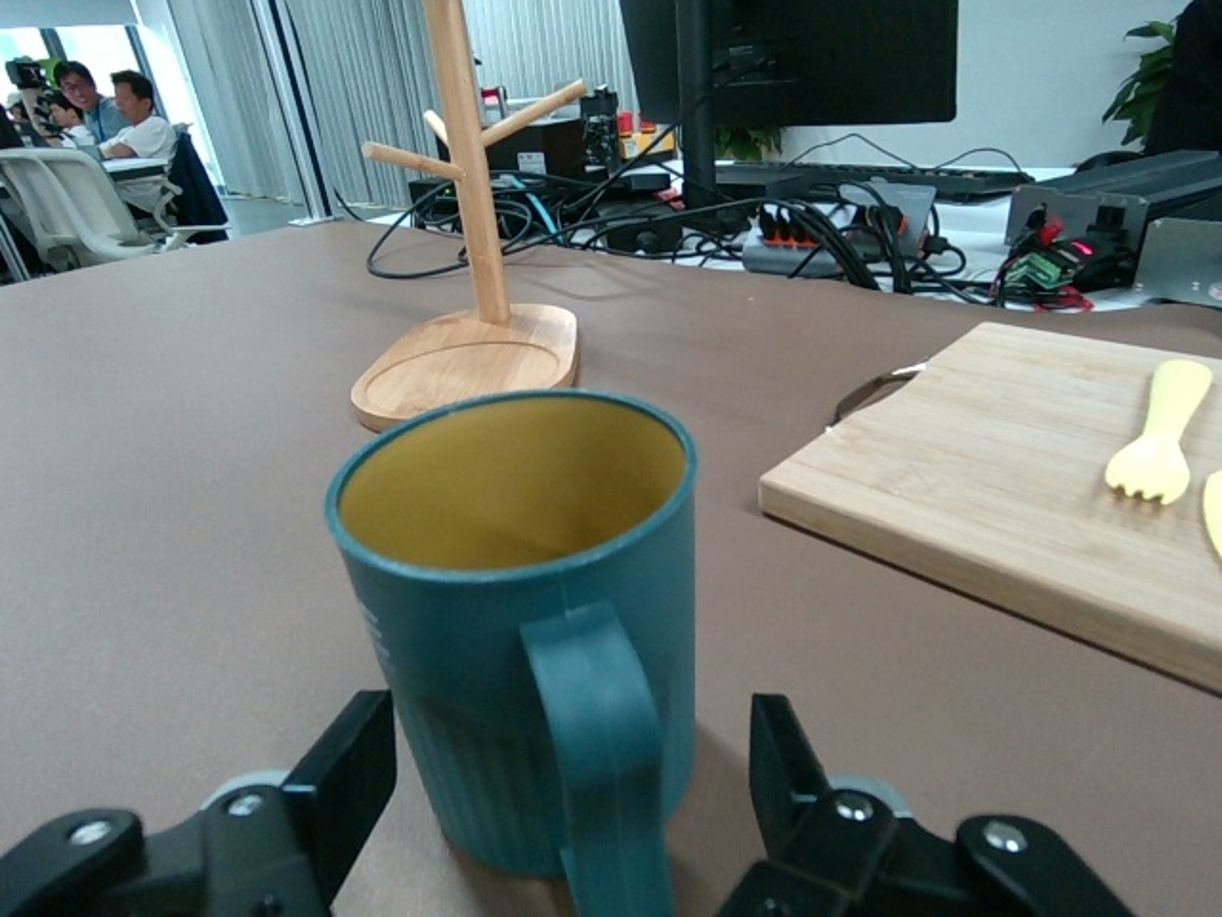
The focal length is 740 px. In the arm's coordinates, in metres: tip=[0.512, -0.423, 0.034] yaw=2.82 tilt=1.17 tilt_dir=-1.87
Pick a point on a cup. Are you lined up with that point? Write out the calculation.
Cup: at (516, 533)
Where the gripper would land, going straight down: (589, 860)
Error right in the image ≈ -0.016 m
Error up in the image ≈ 0.059 m
Image right, in the arm's axes = (cos(yaw), sin(yaw)) = (cos(2.82), sin(2.82)) = (-0.949, 0.316)
Image up, in the arm's axes = (-sin(yaw), cos(yaw)) = (-0.316, -0.949)
Move = error right × image right + error up × image up = -0.016 × (-0.949, 0.316) + 0.059 × (-0.316, -0.949) = (-0.003, -0.061) m
New position = tip + move = (0.512, -0.423) + (-0.003, -0.061) = (0.509, -0.484) m
Length of the move = √((-0.003)² + (-0.061)²) = 0.061 m
Lined up (within 0.02 m)? 0.061 ≥ 0.02, so no
